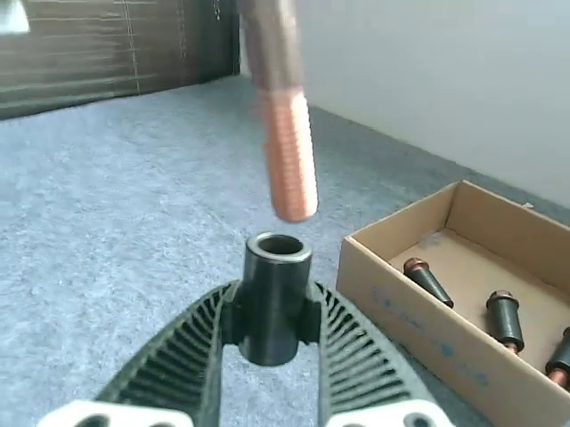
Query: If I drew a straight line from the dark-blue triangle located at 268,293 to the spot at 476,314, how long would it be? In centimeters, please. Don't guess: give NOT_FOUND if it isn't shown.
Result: NOT_FOUND
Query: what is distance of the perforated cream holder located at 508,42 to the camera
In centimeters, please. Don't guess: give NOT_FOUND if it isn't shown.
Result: NOT_FOUND
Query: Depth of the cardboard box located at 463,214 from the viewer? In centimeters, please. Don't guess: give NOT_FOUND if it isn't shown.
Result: 35.1
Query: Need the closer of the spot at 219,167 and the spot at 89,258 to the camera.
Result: spot at 89,258
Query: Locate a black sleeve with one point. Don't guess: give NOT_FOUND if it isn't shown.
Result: 274,294
